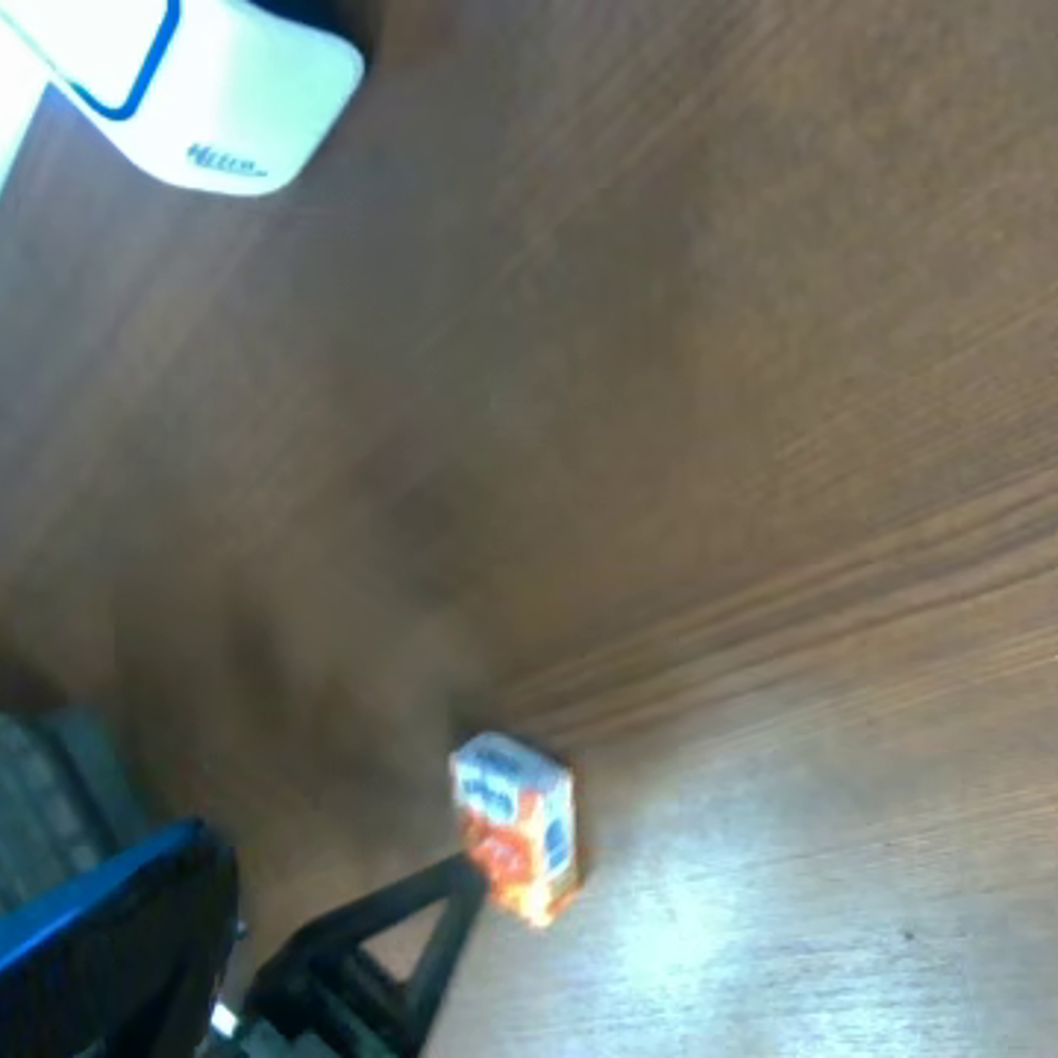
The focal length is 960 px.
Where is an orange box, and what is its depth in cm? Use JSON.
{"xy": [512, 789], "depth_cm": 41.1}
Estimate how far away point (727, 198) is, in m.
0.30
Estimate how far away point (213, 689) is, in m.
0.57
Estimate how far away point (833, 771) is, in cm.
34.7
